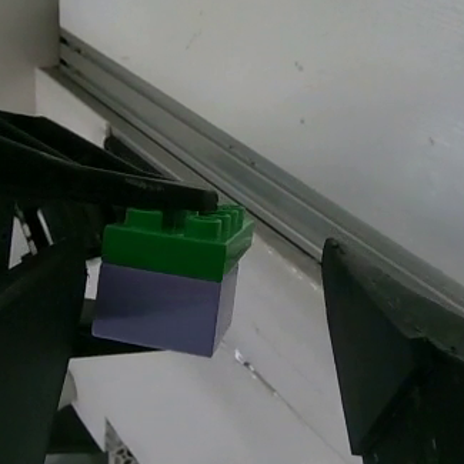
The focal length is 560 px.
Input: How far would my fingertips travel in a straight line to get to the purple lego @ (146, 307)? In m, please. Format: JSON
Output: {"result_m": 0.021}
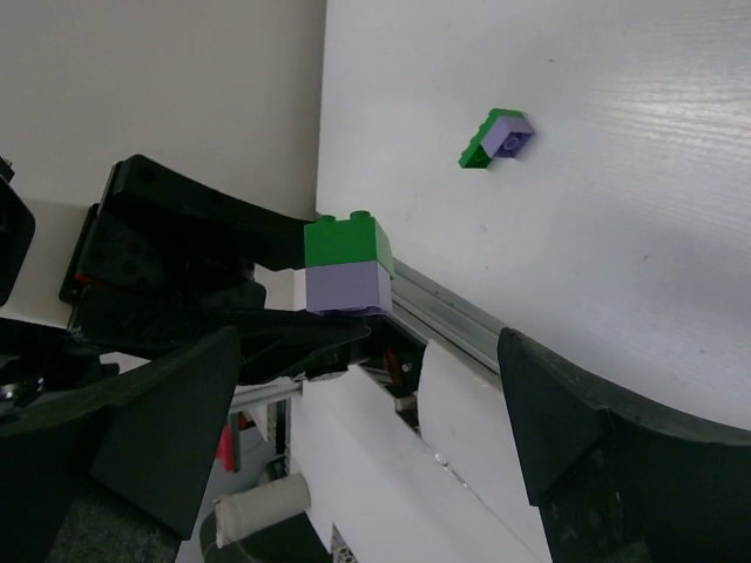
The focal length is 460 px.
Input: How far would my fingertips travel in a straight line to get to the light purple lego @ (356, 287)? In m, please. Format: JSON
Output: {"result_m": 0.049}
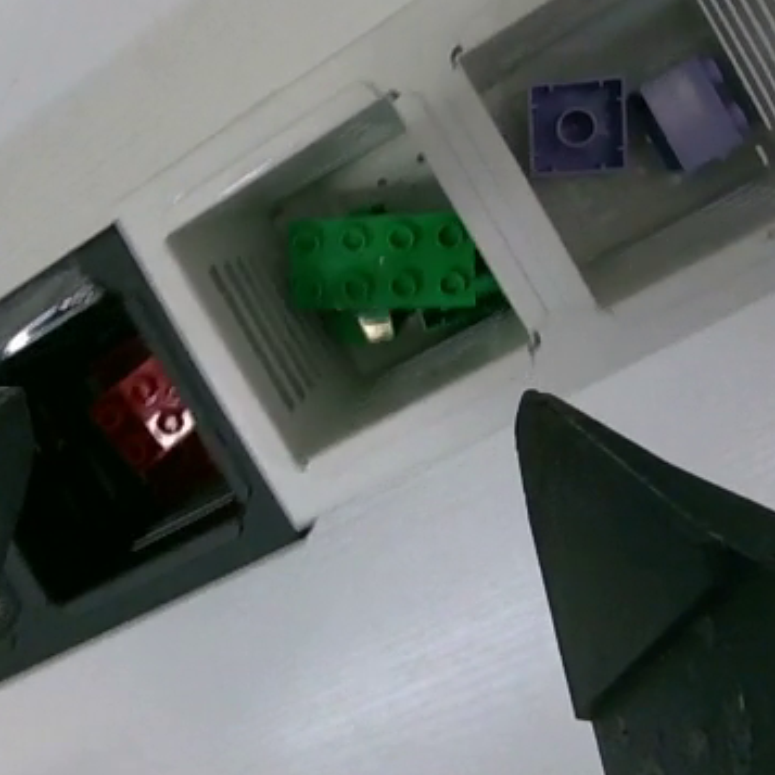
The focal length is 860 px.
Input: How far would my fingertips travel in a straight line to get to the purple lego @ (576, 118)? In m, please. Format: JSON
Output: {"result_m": 0.196}
